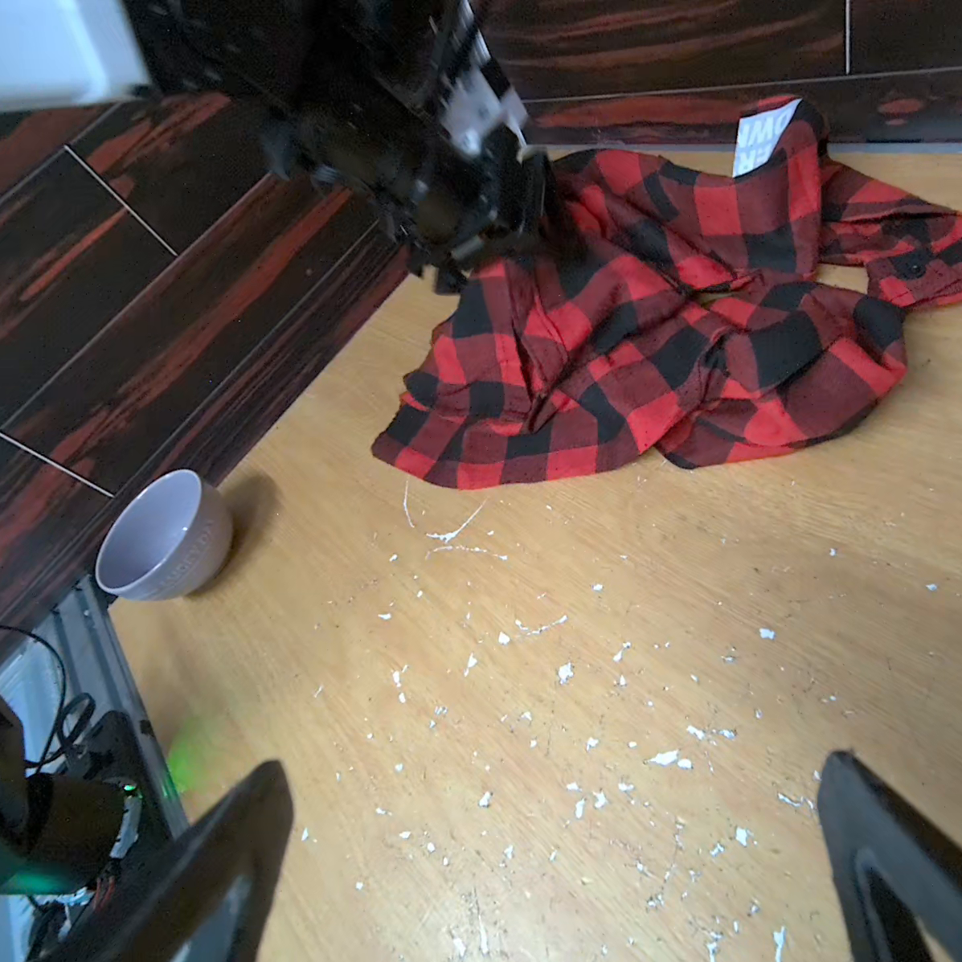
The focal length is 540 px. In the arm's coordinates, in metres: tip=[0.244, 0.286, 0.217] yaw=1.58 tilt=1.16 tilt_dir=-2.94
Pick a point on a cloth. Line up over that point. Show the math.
Cloth: at (584, 363)
Spot straight below the gripper: (715, 864)
Gap right in the image ≈ -0.035 m
Gap up in the image ≈ 0.302 m
Image right, in the arm's axes = (cos(yaw), sin(yaw)) = (cos(1.58), sin(1.58)) = (-0.009, 1.000)
Image up, in the arm's axes = (-sin(yaw), cos(yaw)) = (-1.000, -0.009)
Move = gap right * image right + gap up * image up = -0.035 * (-0.009, 1.000) + 0.302 * (-1.000, -0.009) = (-0.302, -0.038) m
Goal = tip + move = (0.244, 0.286) + (-0.302, -0.038) = (-0.058, 0.248) m
Distance to move = sqrt((-0.302)^2 + (-0.038)^2) = 0.304 m
Lined up to begin with (within 0.02 m)? 0.304 >= 0.02, so no
